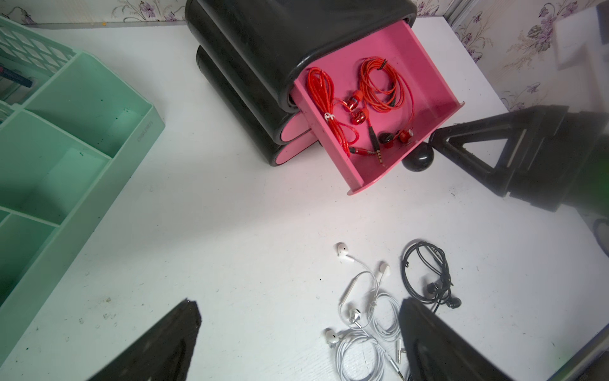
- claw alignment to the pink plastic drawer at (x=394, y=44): Right: 114 mm, up: 117 mm
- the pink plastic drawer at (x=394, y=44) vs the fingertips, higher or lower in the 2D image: Higher
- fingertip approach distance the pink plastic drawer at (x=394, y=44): 242 mm
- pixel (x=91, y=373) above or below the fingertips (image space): Below
